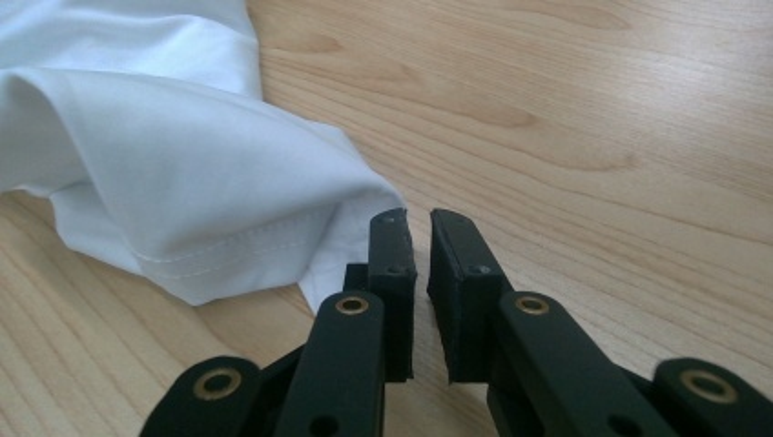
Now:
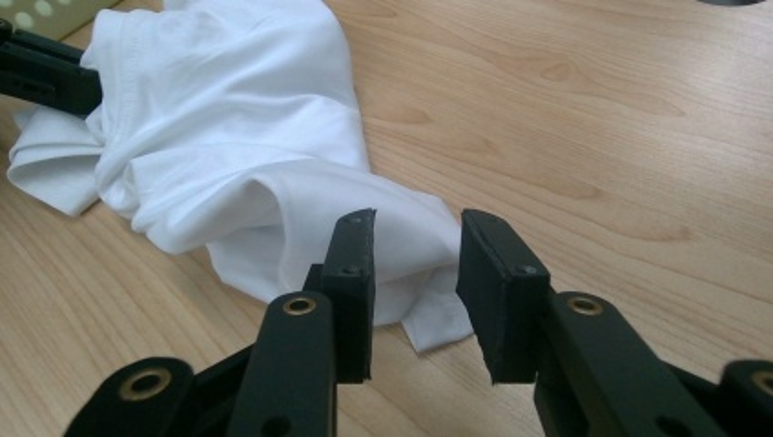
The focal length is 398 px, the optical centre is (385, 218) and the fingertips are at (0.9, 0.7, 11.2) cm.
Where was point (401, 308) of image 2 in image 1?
[298, 264]
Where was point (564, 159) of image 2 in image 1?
[493, 83]
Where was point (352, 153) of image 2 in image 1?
[239, 82]
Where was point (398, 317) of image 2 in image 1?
[293, 277]
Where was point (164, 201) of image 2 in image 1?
out of view
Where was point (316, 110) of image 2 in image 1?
[194, 34]
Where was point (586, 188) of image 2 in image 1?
[518, 115]
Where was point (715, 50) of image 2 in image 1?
out of view
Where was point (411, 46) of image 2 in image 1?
out of view
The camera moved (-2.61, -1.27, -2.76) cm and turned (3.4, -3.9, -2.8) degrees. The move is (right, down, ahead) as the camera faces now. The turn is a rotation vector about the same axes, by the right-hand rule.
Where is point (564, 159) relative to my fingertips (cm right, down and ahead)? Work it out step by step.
Match in image 1: (493, 83)
Lens distortion: small
With the camera's turn undone = (493, 83) rotated by (-3.4, 3.9, 2.8) degrees = (526, 112)
Disparity in y = 112 - 159 = -47 px
Pixels from centre = 112 - 218 = -106 px
Depth = (focal length * move down - pixels from centre * move ahead) / disparity = (398 * (-1.27) - (-106) * (-2.76)) / (-47) = (-505.46 - 292.56) / (-47) = -798.02 / (-47) = 17.0 cm
Right of the camera = (x - centre x) * depth / focal length = (564 - 385) * 17.0 / 398 = 7.6 cm
Down from the camera = (y - centre y) * depth / focal length = (159 - 218) * 17.0 / 398 = -2.5 cm
Offset = (right, down, depth) - fingertips = (7.6, -2.5, 17.0) - (0.9, 0.7, 11.2) = (6.7, -3.2, 5.8) cm
Between the fingers? no
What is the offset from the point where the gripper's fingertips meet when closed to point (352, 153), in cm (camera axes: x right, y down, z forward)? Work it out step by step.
Match in image 1: (239, 82)
Lens distortion: small
With the camera's turn undone = (239, 82) rotated by (-3.4, 3.9, 2.8) degrees = (277, 104)
Disparity in x = 277 - 352 = -75 px
Pixels from centre = 277 - 385 = -108 px
Depth = (focal length * move right - pixels from centre * move ahead) / disparity = (398 * (-2.61) - (-108) * (-2.76)) / (-75) = (-1038.78 - 298.08) / (-75) = -1336.86 / (-75) = 17.8 cm
Right of the camera = (x - centre x) * depth / focal length = (352 - 385) * 17.8 / 398 = -1.5 cm
Down from the camera = (y - centre y) * depth / focal length = (153 - 218) * 17.8 / 398 = -2.9 cm
Offset = (right, down, depth) - fingertips = (-1.5, -2.9, 17.8) - (0.9, 0.7, 11.2) = (-2.4, -3.6, 6.6) cm
Between the fingers? no
